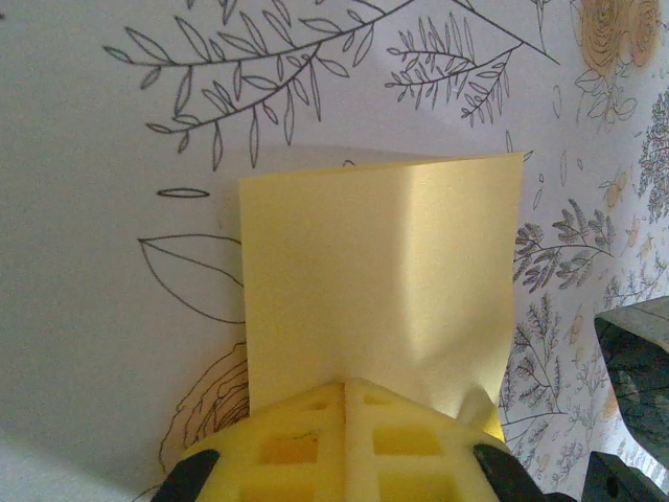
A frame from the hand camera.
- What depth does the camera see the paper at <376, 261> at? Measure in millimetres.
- approx. 90 millimetres
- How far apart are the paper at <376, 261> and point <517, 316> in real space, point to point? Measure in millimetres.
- approx. 81 millimetres
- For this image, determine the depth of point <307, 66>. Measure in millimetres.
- approx. 73 millimetres
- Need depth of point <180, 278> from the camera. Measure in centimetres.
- approx. 6.6 centimetres
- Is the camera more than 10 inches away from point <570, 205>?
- nope
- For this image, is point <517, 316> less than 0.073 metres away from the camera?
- nope
